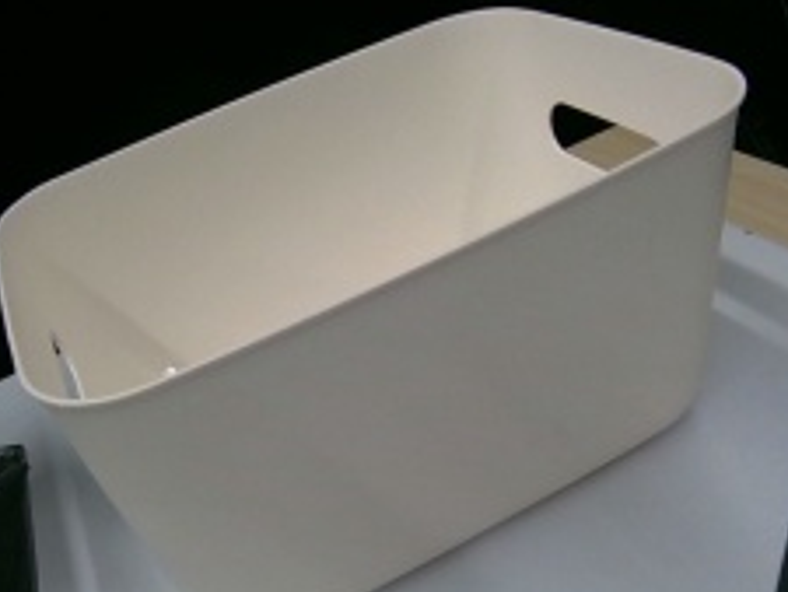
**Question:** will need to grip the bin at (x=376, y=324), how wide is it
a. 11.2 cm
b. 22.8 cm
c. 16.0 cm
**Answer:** b

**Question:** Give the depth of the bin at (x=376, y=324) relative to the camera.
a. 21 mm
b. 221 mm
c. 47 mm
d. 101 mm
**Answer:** b

